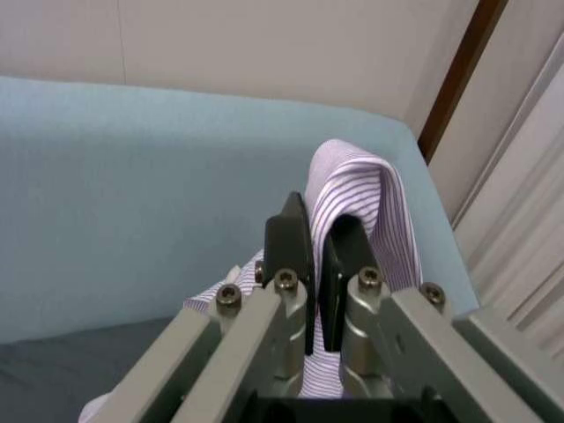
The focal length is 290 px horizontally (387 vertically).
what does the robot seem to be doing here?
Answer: gripping a striped cloth
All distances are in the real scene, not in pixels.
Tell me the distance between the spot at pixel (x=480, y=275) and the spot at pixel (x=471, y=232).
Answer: about 123mm
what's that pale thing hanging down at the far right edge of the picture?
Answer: it looks like a pale curtain with folds in it.
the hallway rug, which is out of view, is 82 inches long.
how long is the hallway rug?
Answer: the hallway rug is 82 inches long.
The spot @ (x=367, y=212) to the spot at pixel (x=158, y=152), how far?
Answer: about 461mm
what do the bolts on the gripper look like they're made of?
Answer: metal
